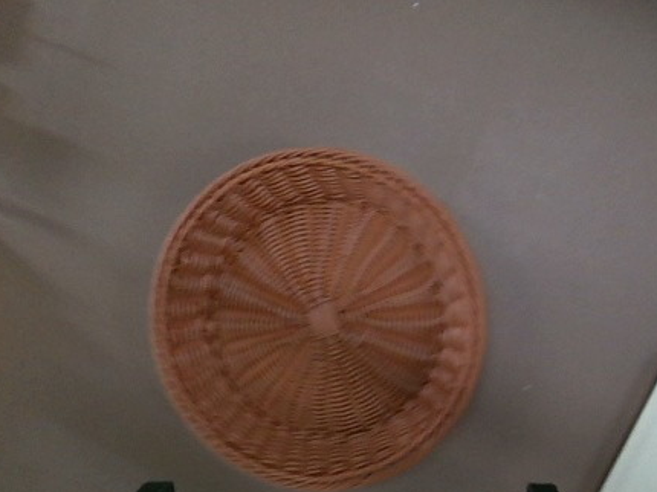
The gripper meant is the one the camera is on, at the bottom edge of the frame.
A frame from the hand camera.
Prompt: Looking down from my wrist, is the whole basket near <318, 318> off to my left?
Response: Yes.

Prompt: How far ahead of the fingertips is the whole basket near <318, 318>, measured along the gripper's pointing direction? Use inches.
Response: Approx. 15.2 in.

